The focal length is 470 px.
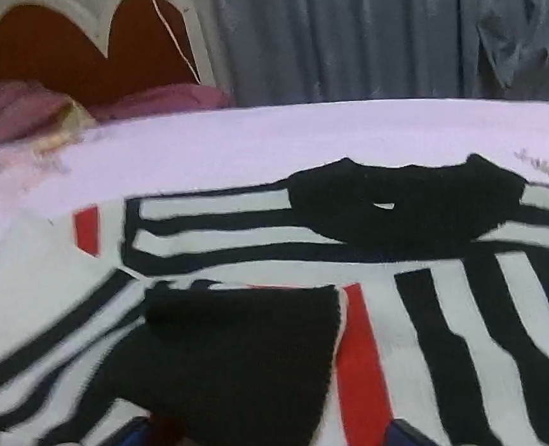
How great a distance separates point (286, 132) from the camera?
1.444ft

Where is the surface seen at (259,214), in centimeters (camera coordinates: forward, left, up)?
(32.0, 1.0, 0.6)

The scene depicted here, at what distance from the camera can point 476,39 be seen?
127.7cm

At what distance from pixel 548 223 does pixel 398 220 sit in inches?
3.83

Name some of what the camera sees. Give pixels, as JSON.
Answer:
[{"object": "black cuff", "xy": [243, 366]}]

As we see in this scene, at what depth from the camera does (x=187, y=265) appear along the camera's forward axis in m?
0.29

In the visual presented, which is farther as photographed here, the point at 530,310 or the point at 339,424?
the point at 530,310

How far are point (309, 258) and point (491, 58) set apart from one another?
1.30m

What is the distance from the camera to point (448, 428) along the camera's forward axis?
0.534ft

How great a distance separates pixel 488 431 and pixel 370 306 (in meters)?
0.09

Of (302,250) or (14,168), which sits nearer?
(302,250)

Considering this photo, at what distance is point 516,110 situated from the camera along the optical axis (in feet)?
1.37

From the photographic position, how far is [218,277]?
0.27 meters

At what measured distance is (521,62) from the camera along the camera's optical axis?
1.21m

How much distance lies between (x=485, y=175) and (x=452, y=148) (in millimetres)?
61

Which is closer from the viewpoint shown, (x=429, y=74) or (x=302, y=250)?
(x=302, y=250)

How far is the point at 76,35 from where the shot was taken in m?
1.65

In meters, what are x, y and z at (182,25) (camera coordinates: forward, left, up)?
(1.553, 0.317, 0.711)
